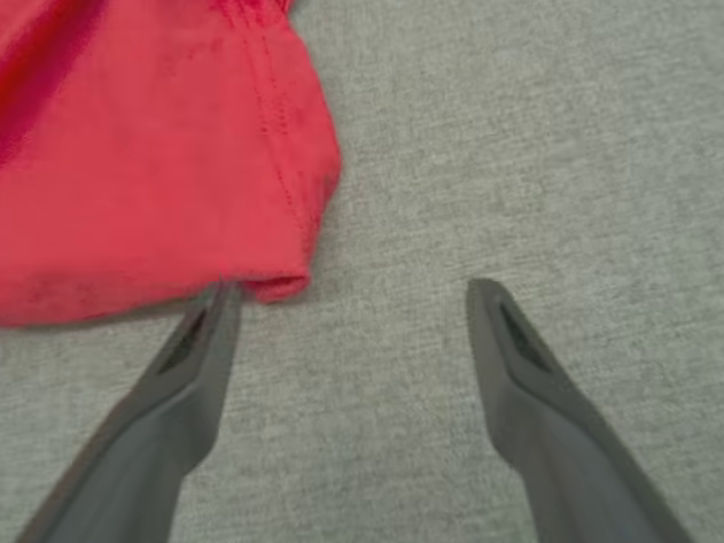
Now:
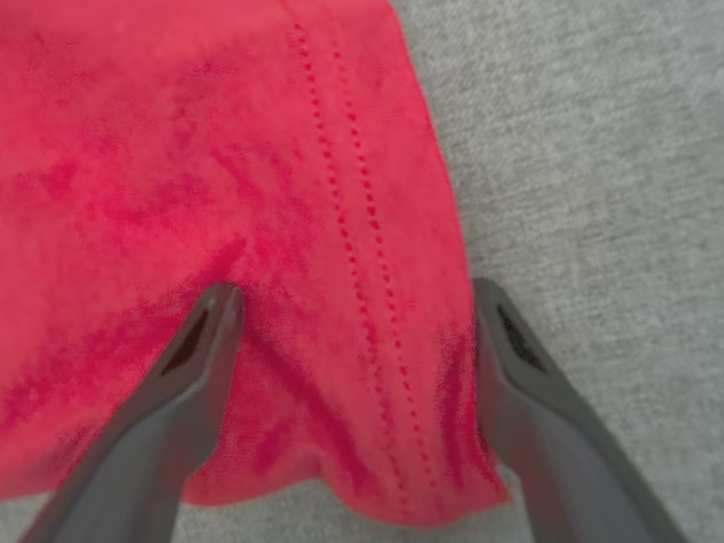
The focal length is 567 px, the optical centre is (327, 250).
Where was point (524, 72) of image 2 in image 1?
[684, 293]
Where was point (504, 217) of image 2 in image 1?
[684, 410]
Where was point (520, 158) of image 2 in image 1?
[691, 361]
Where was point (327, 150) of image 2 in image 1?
hidden
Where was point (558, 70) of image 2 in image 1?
[711, 293]
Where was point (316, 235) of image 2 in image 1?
hidden
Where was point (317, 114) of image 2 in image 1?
hidden
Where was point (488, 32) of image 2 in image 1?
[648, 261]
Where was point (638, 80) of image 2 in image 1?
out of view
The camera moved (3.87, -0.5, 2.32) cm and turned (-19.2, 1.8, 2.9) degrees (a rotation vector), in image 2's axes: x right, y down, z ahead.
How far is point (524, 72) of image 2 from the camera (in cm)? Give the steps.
Same point in image 1: (684, 293)
Lens distortion: small
Corrected for the turn = (684, 293) rotated by (19.2, -1.8, -2.9) degrees = (669, 82)
Shift in x = 669 - 524 = 145 px
Pixels from centre = 669 - 327 = 342 px
Depth = (focal length × move right - pixels from centre × move ahead) / shift = (567 × 3.87 - 342 × 2.32) / 145 = (2194.29 - 793.44) / 145 = 1400.85 / 145 = 9.7 cm
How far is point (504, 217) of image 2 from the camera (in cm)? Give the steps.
Same point in image 1: (684, 410)
Lens distortion: small
Corrected for the turn = (684, 410) rotated by (19.2, -1.8, -2.9) degrees = (652, 198)
Shift in x = 652 - 504 = 148 px
Pixels from centre = 652 - 327 = 325 px
Depth = (focal length × move right - pixels from centre × move ahead) / shift = (567 × 3.87 - 325 × 2.32) / 148 = (2194.29 - 754) / 148 = 1440.29 / 148 = 9.7 cm
